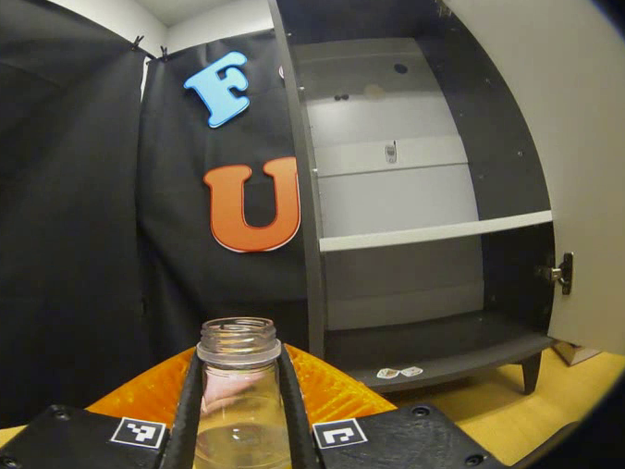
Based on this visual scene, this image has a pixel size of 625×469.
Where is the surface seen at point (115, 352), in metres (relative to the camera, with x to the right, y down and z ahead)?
(-0.577, 0.437, 0.697)

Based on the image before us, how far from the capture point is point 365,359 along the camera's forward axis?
1.307 feet

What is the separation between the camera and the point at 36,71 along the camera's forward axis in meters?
0.465

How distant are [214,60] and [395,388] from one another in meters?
1.274

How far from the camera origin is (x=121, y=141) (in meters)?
0.805

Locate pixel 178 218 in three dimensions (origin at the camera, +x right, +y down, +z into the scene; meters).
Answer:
(-0.412, -0.052, 0.850)

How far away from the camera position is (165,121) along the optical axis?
35.35 inches

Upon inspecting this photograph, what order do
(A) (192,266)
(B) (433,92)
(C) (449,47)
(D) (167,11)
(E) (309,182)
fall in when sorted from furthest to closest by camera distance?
(D) (167,11) > (A) (192,266) > (B) (433,92) > (C) (449,47) > (E) (309,182)

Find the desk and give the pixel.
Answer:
(539,413)

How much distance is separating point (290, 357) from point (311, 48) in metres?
0.814

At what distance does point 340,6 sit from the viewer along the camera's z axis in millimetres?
473

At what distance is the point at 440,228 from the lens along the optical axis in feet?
1.034

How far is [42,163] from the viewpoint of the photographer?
0.561 m

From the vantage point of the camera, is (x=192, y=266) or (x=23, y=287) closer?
(x=23, y=287)

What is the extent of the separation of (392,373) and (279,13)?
630 mm

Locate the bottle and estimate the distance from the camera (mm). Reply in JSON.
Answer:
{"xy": [241, 417], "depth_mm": 90}

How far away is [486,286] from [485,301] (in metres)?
0.036

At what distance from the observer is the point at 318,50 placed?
64.9 cm

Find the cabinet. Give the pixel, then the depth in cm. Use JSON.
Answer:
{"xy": [400, 186], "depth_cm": 61.5}

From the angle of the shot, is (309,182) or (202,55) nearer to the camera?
(309,182)
